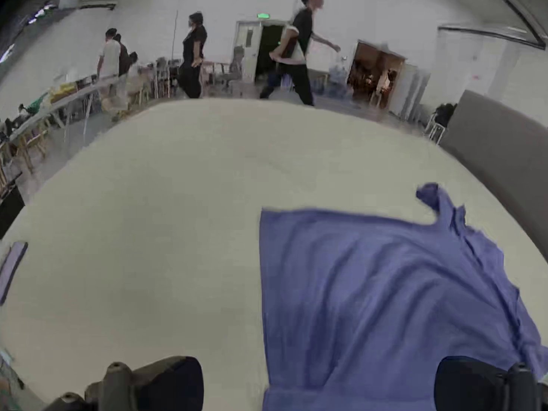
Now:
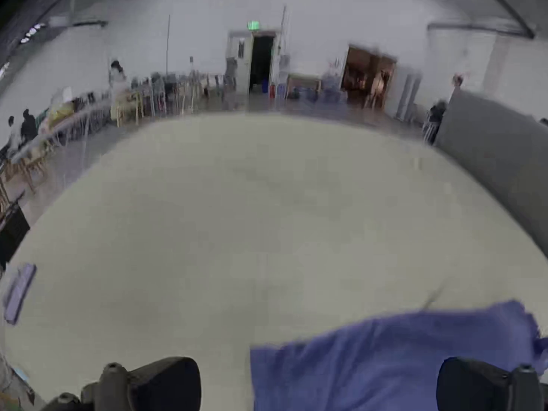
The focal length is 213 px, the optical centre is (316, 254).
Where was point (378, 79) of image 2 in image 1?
[384, 77]
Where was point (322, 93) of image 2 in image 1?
[327, 87]
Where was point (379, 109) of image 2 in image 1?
[384, 106]
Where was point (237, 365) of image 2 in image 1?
[237, 359]
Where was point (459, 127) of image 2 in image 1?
[466, 129]
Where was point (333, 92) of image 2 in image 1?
[339, 87]
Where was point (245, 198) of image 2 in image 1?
[250, 184]
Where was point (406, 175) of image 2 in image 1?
[412, 173]
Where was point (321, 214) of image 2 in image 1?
[328, 204]
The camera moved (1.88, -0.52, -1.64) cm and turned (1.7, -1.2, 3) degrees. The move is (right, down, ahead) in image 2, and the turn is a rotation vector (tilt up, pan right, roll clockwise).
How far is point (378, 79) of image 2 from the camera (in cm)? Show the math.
In image 1: (384, 77)
Lens distortion: too large to triangulate
Estimated depth ≈ 539.6 cm
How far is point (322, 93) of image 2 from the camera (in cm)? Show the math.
In image 1: (327, 87)
Lens distortion: too large to triangulate
Estimated depth ≈ 480.1 cm
